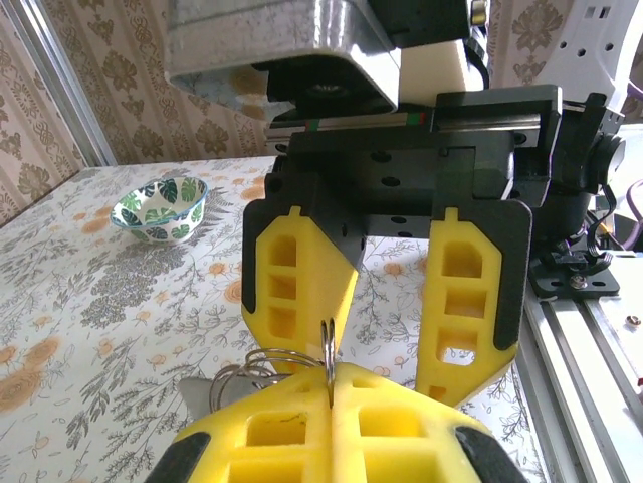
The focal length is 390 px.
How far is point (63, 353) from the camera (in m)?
0.38
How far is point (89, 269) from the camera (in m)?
0.49
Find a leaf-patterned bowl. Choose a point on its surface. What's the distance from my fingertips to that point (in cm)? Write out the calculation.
Where the fingertips would meet: at (332, 385), depth ≈ 9.4 cm
Leaf-patterned bowl: at (179, 200), depth ≈ 54.7 cm
Ahead = object depth − fingertip depth = 54.7 − 9.4 = 45.3 cm
Right of the fingertips ≈ -20.6 cm
Down from the fingertips ≈ -9.2 cm
Straight-line distance = √(ahead² + right² + down²) = √(45.3² + (-20.6)² + (-9.2)²) = 50.6 cm
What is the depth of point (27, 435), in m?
0.31
